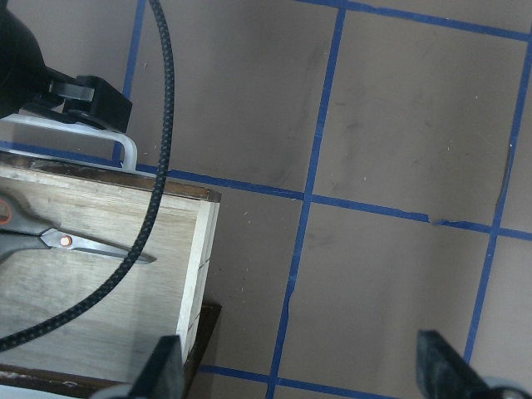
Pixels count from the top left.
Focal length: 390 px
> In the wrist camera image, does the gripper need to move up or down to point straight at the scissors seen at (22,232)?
up
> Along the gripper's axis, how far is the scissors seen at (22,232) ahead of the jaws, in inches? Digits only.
7.2
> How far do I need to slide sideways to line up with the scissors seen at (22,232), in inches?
left 9.2
